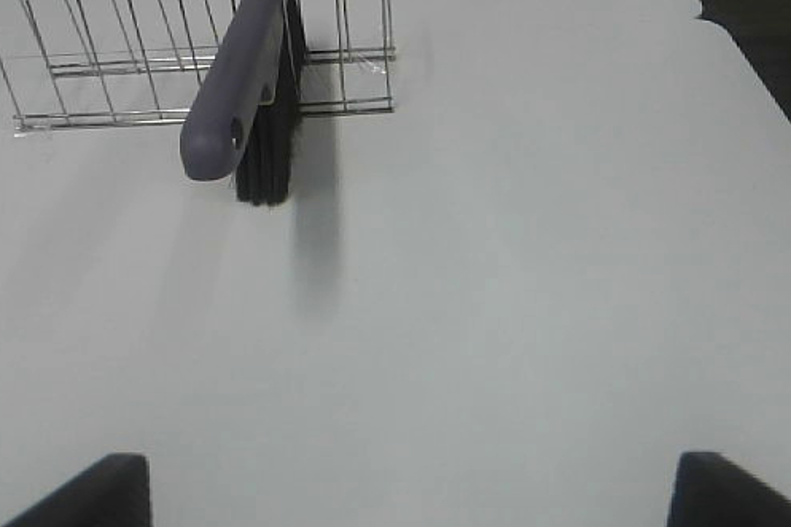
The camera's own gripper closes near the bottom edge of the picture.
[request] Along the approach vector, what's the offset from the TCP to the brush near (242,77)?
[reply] about 36.4 centimetres
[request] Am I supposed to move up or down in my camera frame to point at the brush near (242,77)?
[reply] up
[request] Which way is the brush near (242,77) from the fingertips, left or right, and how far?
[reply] 8.6 centimetres to the left
